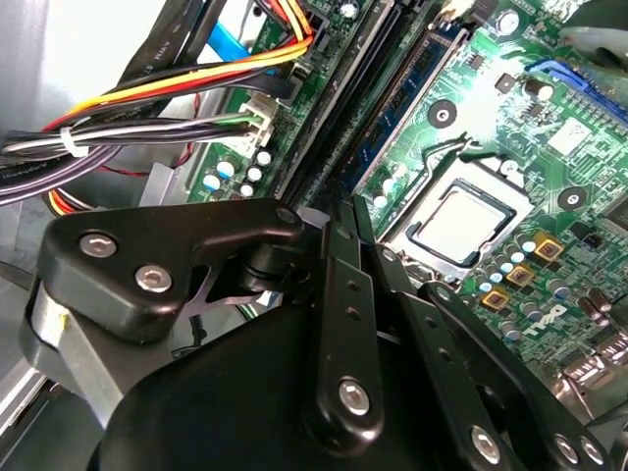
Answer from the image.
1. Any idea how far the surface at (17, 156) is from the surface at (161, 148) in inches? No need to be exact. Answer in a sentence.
They're about 3 inches apart.
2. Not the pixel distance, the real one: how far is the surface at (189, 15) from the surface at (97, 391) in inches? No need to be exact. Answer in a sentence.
That's roughly 4 inches.
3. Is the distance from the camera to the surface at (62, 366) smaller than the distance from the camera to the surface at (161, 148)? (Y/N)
Y
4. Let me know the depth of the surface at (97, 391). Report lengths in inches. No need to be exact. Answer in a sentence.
It's roughly 3 inches from the lens.
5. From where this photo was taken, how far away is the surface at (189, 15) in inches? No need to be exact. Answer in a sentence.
That's 4 inches.
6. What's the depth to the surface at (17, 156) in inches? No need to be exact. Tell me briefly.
5 inches or so.
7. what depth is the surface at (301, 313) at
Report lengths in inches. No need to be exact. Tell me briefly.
3 inches, roughly.
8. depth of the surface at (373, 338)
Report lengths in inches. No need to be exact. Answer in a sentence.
That's 3 inches.
